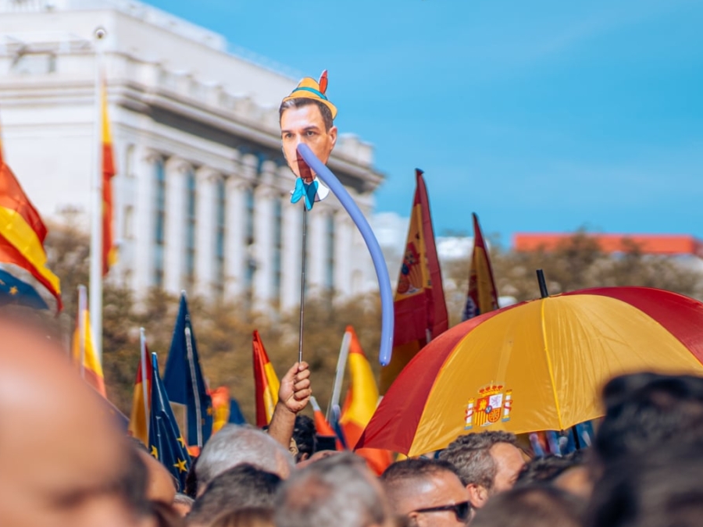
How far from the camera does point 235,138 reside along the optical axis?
6843 cm

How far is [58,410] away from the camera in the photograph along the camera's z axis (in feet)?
4.68

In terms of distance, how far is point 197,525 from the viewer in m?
3.32

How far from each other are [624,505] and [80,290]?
38.0ft

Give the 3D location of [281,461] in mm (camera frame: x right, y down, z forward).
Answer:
(-197, 557, 4068)

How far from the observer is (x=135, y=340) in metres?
35.5

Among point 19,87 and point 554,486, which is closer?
point 554,486

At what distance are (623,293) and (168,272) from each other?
59239mm

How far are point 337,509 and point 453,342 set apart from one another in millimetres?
3770

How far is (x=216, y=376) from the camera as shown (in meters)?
42.1

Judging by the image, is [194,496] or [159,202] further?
[159,202]

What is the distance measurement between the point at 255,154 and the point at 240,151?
1304 millimetres

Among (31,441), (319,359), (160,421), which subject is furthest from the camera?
(319,359)

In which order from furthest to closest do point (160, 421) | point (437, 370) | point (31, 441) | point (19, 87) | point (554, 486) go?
point (19, 87), point (160, 421), point (437, 370), point (554, 486), point (31, 441)

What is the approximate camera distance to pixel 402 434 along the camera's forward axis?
240 inches

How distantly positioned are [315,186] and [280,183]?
67072mm

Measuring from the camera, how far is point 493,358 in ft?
20.0

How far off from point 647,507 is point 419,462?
2.24m

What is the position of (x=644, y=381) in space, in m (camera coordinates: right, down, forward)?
(0.49, 0.20, 2.43)

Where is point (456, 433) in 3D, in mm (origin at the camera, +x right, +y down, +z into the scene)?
(429, 695, 5893)

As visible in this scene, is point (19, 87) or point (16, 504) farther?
point (19, 87)

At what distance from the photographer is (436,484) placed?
4089mm

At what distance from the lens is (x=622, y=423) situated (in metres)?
2.34
